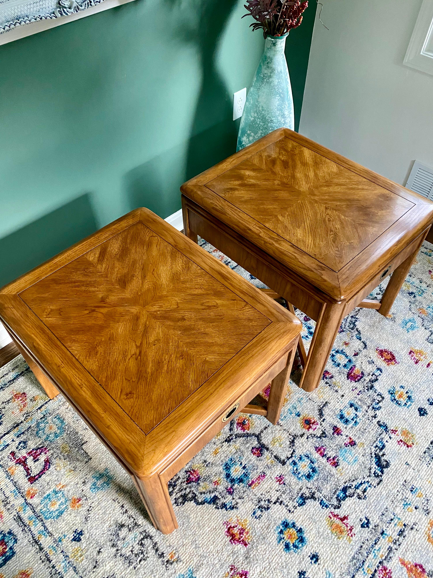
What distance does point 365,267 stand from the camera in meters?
1.11

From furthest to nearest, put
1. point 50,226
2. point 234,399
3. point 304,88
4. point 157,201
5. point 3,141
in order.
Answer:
1. point 304,88
2. point 157,201
3. point 50,226
4. point 3,141
5. point 234,399

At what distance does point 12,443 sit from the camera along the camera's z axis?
131 centimetres

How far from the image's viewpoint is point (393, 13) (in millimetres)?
1641

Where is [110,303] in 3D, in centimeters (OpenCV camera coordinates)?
(-26, 3, 106)

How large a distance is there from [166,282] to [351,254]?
0.49 m

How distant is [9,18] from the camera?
3.20 feet

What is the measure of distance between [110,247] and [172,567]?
2.75 ft

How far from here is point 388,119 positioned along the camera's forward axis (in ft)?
6.10

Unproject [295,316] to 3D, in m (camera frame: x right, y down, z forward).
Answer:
(0.19, 0.06, 1.04)

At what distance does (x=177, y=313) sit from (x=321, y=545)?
711mm

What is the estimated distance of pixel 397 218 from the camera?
4.03 feet

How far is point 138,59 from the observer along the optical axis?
1.36 m

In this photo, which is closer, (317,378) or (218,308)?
(218,308)

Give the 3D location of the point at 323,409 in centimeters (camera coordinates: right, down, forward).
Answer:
(34, 38, 138)

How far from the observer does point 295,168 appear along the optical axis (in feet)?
4.53

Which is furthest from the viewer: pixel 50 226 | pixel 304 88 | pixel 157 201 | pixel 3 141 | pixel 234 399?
pixel 304 88

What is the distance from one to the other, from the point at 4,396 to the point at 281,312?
3.17 ft

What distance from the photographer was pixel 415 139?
181cm

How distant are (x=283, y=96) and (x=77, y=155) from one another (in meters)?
0.76

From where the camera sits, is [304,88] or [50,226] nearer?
[50,226]

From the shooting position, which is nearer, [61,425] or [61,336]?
[61,336]

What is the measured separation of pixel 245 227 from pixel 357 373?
658mm
